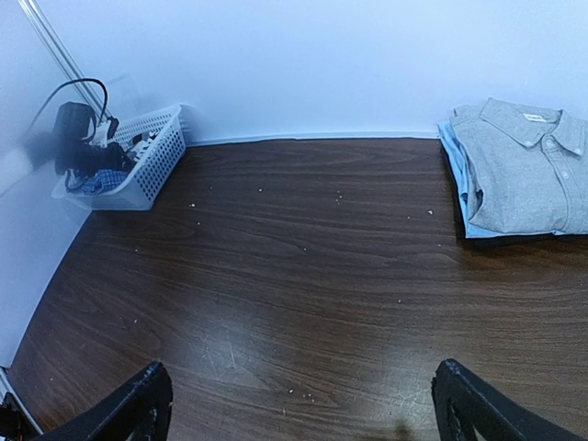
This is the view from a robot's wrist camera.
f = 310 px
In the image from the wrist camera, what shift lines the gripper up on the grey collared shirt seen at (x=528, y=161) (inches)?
right by 10.9, then up by 1.2
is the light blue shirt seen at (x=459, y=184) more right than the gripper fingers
Yes.
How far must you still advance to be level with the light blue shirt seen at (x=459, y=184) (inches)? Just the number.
11.8
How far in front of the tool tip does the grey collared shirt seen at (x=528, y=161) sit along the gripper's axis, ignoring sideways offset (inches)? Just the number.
9.6
